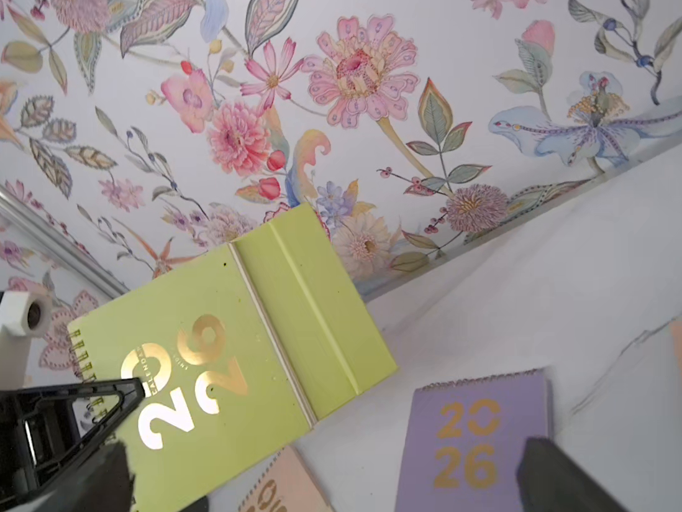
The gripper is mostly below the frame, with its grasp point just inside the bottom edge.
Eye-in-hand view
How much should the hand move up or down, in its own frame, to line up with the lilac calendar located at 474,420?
25.5 cm down

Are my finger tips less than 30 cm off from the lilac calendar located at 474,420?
no

